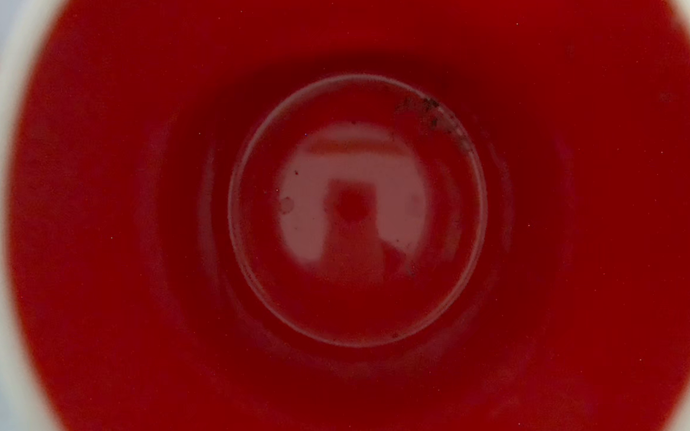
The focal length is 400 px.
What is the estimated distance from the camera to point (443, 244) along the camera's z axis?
4.78 inches

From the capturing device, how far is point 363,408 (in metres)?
0.09

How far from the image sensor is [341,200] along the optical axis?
0.12m

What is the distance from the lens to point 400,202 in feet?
0.40

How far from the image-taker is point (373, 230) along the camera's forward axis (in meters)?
0.12

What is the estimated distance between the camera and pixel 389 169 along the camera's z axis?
12.1cm
